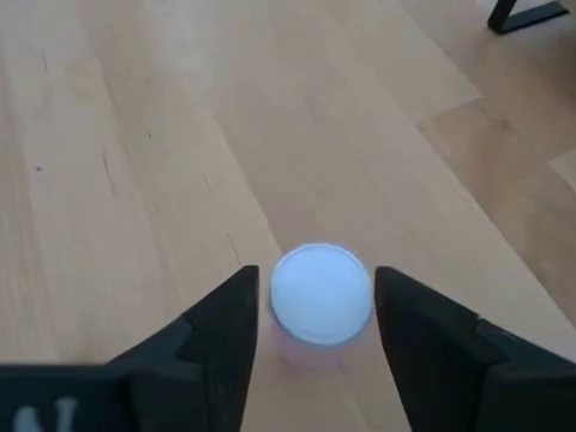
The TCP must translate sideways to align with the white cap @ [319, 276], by 2mm left.
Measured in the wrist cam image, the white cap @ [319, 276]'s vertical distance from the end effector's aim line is 5mm up.
